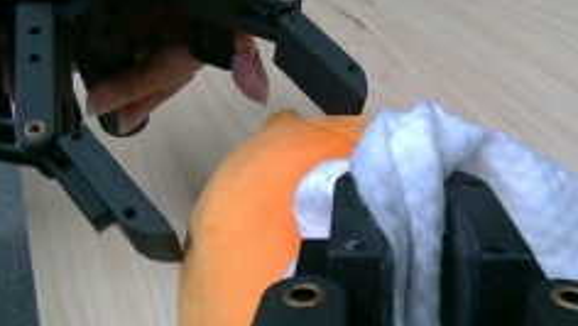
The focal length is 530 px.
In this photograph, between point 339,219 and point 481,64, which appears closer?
point 339,219

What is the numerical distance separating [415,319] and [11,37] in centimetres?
16.0

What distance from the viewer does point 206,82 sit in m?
0.41

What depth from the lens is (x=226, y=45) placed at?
0.21 meters

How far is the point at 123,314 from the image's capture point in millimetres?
272

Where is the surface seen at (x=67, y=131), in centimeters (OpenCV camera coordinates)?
(-6.1, -0.9, 15.6)

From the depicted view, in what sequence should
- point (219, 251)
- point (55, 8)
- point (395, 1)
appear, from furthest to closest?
1. point (395, 1)
2. point (55, 8)
3. point (219, 251)

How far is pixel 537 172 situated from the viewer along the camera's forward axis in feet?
0.33

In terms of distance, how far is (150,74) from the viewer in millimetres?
222

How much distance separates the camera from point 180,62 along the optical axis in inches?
8.80

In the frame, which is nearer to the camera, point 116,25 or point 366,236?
point 366,236

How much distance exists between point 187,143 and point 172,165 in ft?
0.06

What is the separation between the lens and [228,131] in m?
0.36

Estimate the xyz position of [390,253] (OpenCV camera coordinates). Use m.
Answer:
(0.015, 0.014, 0.079)

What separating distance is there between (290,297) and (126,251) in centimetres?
25.4

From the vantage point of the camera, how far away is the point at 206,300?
0.11 metres

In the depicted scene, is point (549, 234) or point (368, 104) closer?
point (549, 234)

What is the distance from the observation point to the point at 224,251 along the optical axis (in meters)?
0.12

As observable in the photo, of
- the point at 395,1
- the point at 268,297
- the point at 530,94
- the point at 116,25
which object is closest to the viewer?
the point at 268,297

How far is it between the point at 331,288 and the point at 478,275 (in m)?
0.02

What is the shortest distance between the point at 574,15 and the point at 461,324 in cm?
34.7

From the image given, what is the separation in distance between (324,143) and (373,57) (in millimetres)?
261

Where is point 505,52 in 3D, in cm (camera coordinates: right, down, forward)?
(14.4, -7.3, 33.9)
